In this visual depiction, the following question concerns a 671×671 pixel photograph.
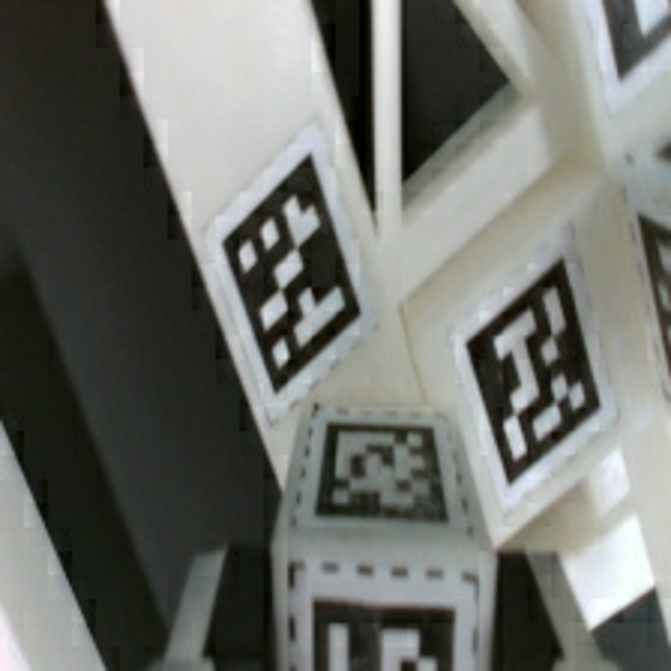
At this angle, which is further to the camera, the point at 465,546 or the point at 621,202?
the point at 621,202

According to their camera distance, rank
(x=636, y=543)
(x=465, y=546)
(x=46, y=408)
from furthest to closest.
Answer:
(x=46, y=408) > (x=636, y=543) > (x=465, y=546)

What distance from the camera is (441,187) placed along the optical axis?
0.097 metres

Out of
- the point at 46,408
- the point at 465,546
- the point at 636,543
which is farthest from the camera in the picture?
the point at 46,408

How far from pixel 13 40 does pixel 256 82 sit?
5.73 inches

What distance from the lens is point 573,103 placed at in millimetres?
90

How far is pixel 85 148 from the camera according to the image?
18.3cm

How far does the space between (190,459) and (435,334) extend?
144mm

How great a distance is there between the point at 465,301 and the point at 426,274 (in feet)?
0.034

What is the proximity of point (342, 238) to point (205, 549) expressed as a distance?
0.499 ft

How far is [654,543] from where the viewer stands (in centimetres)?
12.7

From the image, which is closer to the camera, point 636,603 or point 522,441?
point 522,441

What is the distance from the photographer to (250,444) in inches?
8.03

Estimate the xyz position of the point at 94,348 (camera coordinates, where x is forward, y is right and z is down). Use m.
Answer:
(0.199, -0.103, 0.004)

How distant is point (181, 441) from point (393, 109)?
0.473ft

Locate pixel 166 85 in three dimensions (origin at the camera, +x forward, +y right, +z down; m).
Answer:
(0.085, -0.031, -0.025)

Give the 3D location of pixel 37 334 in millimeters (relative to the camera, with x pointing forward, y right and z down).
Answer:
(200, -127, 1)

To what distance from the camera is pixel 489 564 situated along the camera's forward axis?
0.207 ft

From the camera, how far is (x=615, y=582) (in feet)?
0.586

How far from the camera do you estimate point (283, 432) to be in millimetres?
96

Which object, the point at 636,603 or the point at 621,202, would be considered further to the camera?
the point at 636,603

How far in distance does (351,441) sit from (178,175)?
0.139 ft

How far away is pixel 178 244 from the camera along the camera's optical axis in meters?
0.188
